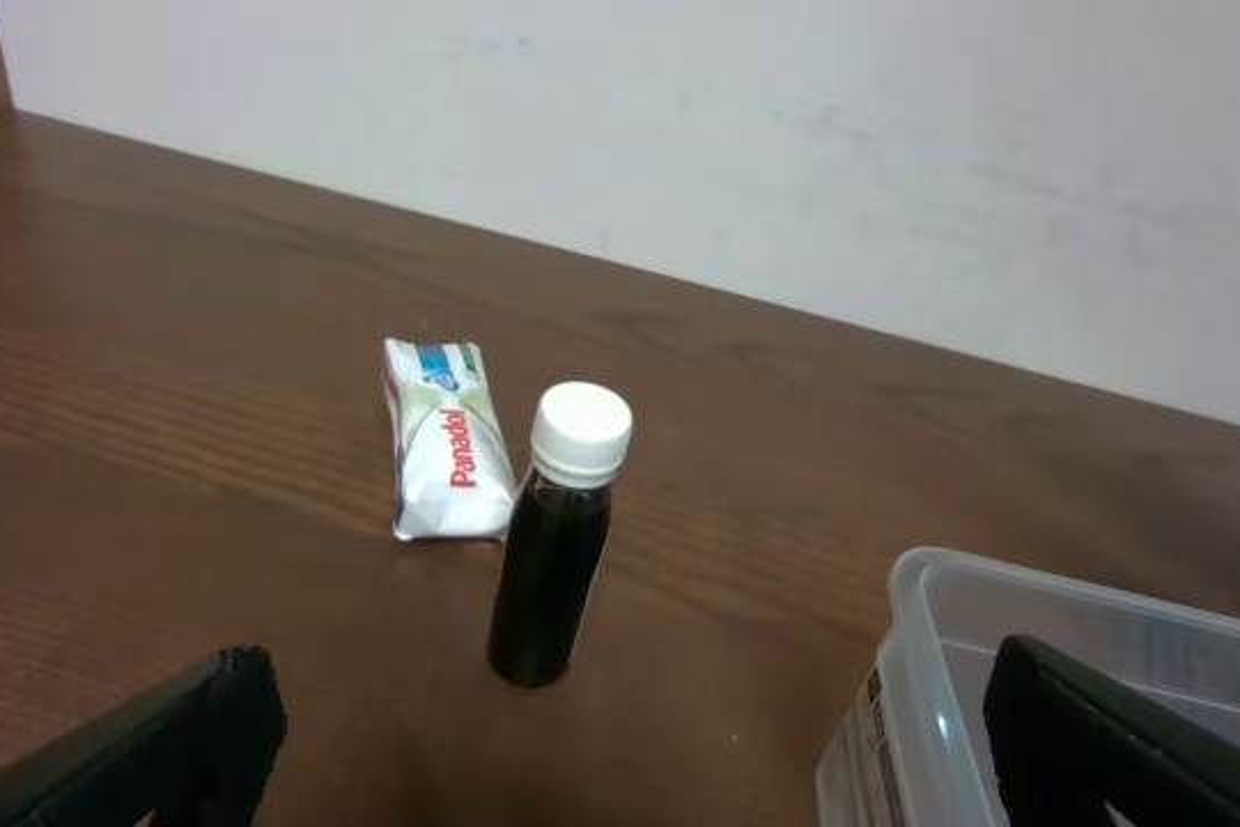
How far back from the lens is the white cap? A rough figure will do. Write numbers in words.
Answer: twenty-two centimetres
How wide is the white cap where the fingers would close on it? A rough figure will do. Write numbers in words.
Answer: three centimetres
